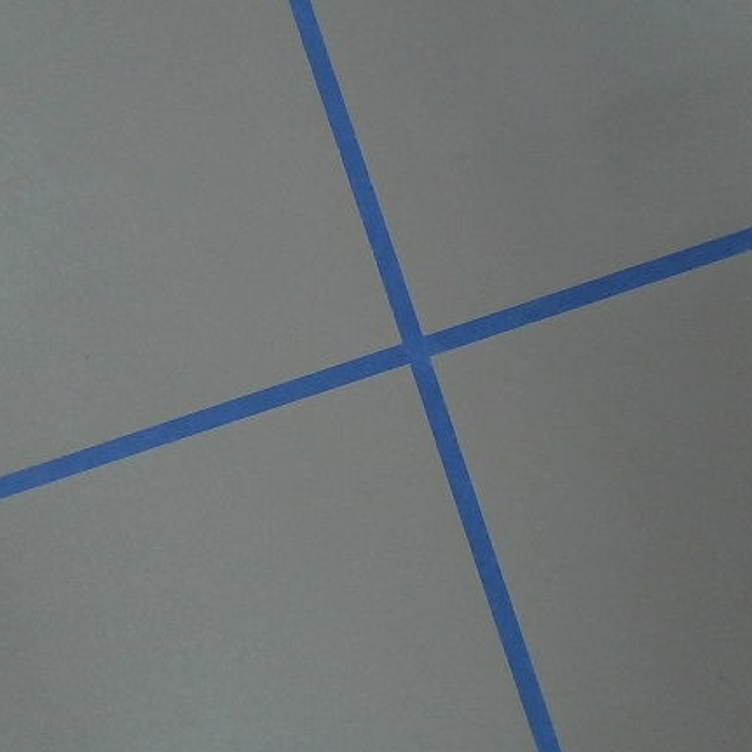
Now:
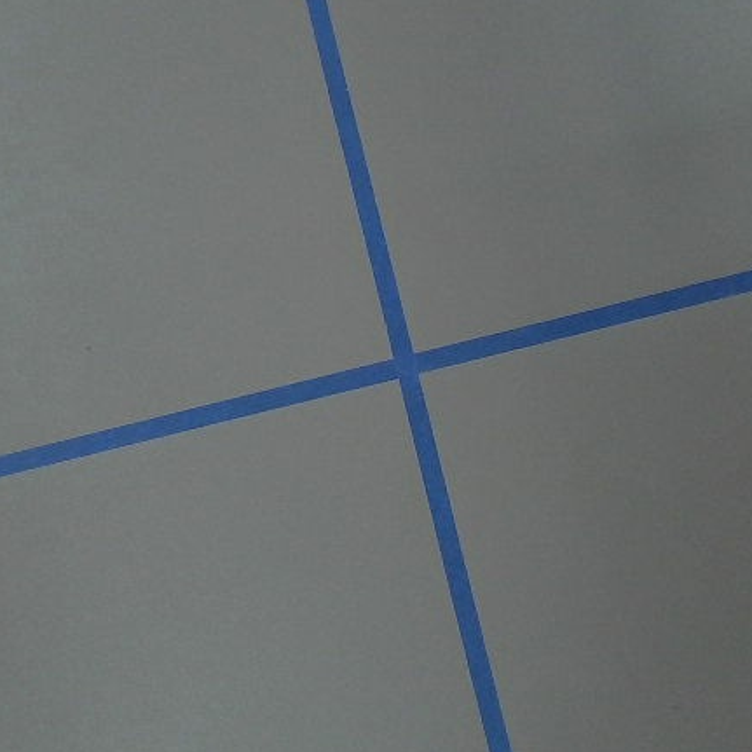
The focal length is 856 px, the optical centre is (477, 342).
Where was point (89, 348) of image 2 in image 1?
[88, 356]
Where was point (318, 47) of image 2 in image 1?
[298, 27]
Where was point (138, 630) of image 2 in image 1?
[163, 642]
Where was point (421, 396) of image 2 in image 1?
[434, 380]
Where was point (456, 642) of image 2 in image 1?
[490, 630]
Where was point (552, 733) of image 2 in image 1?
[596, 715]
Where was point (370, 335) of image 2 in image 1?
[377, 322]
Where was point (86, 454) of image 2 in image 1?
[94, 466]
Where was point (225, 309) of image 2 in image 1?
[225, 306]
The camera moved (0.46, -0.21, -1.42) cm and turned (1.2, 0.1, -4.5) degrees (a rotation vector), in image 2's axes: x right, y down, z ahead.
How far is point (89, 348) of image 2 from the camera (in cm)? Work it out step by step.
In image 1: (88, 356)
Lens distortion: small
Corrected for the turn = (88, 356) rotated by (-1.2, -0.1, 4.5) degrees = (86, 343)
Parallax in y = 343 − 348 = -5 px, too small to triangulate
Estimated depth ≈ 41.1 cm
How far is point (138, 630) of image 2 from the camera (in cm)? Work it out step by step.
In image 1: (163, 642)
Lens distortion: small
Corrected for the turn = (163, 642) rotated by (-1.2, -0.1, 4.5) degrees = (136, 637)
Parallax in y = 637 − 630 = 7 px, too small to triangulate
Estimated depth ≈ 39.7 cm
